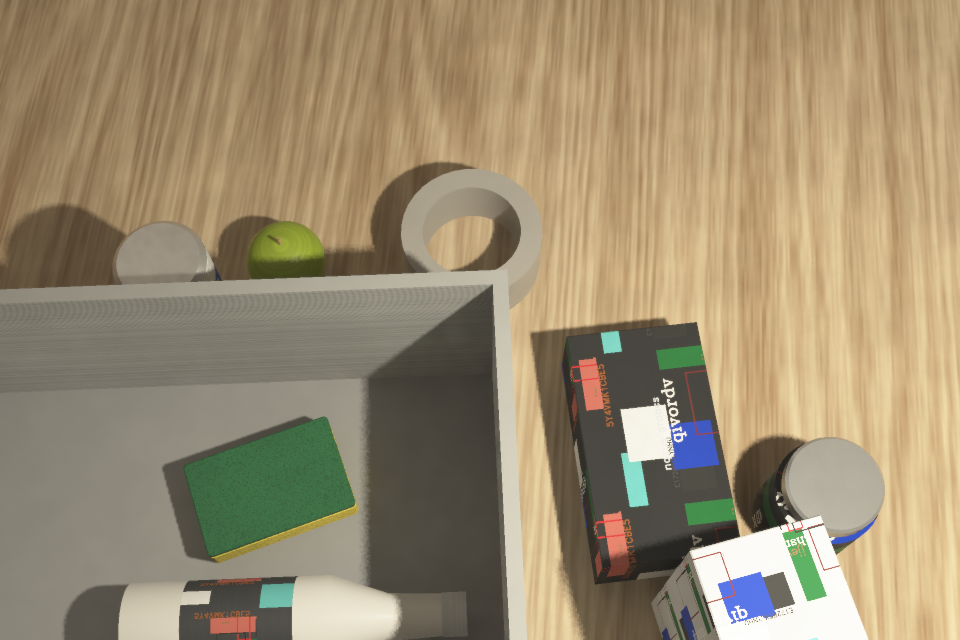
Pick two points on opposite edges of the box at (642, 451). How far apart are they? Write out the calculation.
Real size: about 10.3 cm
Edges: (576, 462), (720, 440)
Size in pixels = sqrt((720 - 576)^2 + (462 - 440)^2) = 146 px
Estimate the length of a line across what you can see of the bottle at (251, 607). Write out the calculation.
Real size: about 23.1 cm
Edges: (121, 607), (466, 607)
Size in pixels = 466 - 121 = 345 px
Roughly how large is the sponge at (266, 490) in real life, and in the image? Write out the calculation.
Real size: about 11.0 cm
Edges: (196, 515), (343, 464)
Size in pixels = sqrt((343 - 196)^2 + (515 - 464)^2) = 156 px
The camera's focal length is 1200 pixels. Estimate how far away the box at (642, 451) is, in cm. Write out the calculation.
Distance from the camera = focal length * real size / size in pixels = 1200 * 10.3 / 146 = 84.7 cm
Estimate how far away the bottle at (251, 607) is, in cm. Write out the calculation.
Distance from the camera = focal length * real size / size in pixels = 1200 * 23.1 / 345 = 80.3 cm
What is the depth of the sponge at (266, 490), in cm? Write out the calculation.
Distance from the camera = focal length * real size / size in pixels = 1200 * 11.0 / 156 = 84.6 cm
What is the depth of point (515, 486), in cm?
72.1
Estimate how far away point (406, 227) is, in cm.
92.5
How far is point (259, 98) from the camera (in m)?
1.028
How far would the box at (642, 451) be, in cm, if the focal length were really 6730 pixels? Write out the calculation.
Distance from the camera = focal length * real size / size in pixels = 6730 * 10.3 / 146 = 474.8 cm
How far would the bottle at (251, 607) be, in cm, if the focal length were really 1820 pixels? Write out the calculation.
Distance from the camera = focal length * real size / size in pixels = 1820 * 23.1 / 345 = 121.9 cm
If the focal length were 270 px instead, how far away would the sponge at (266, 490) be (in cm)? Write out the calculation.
Distance from the camera = focal length * real size / size in pixels = 270 * 11.0 / 156 = 19.0 cm
